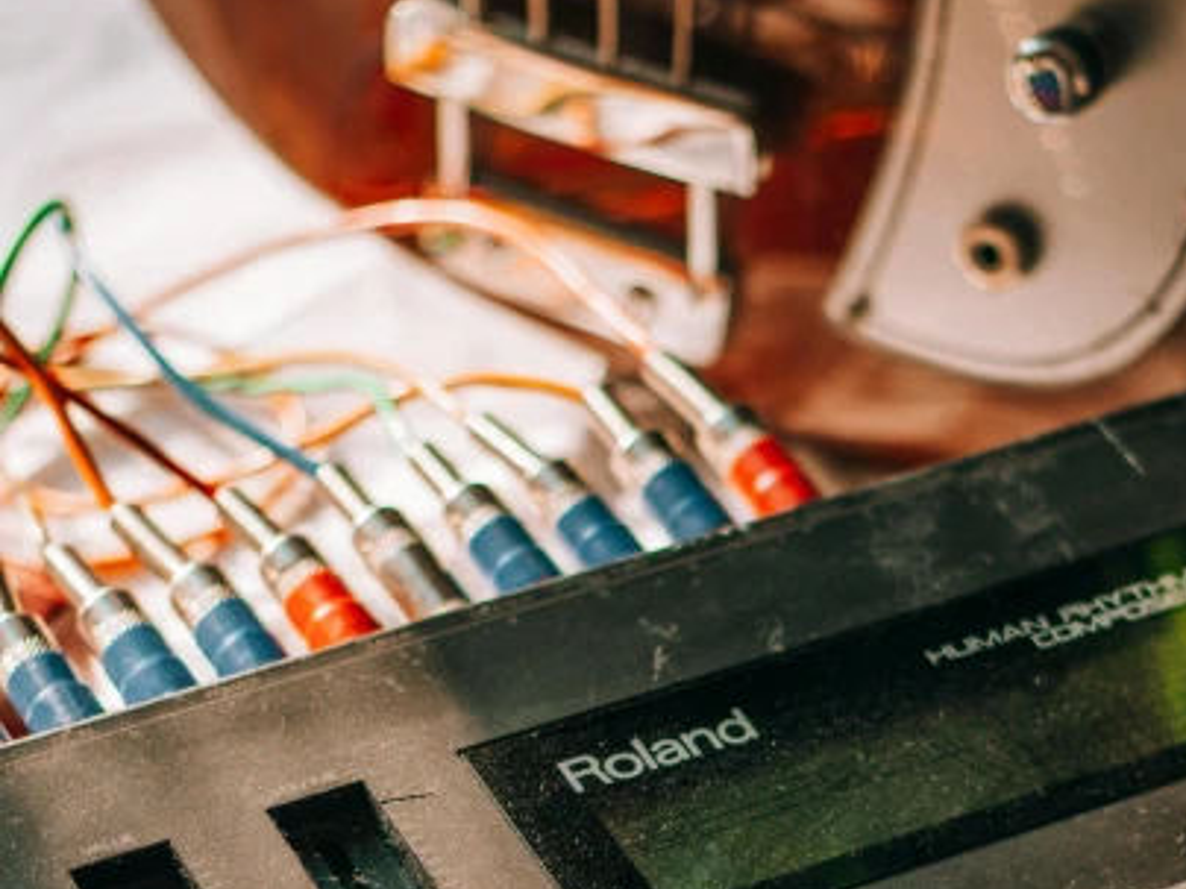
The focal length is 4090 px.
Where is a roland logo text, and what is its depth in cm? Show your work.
Position in the image: (659, 752)
Edges: (565, 778), (755, 726)
Apparent size = sqrt((755 - 565)**2 + (778 - 726)**2) = 197 px
Physical size ~ 2.8 cm
Depth = focal length * physical size / apparent size = 4090 * 2.8 / 197 = 58.1 cm
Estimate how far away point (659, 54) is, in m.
0.716
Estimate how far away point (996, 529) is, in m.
0.624
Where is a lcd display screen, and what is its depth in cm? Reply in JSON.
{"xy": [955, 726], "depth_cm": 59.4}
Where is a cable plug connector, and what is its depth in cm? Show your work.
Position in the image: (732, 438)
Edges: (644, 356), (799, 509)
Apparent size = sqrt((799 - 644)**2 + (509 - 356)**2) = 218 px
Physical size ~ 3.5 cm
Depth = focal length * physical size / apparent size = 4090 * 3.5 / 218 = 65.7 cm
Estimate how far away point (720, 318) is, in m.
0.732
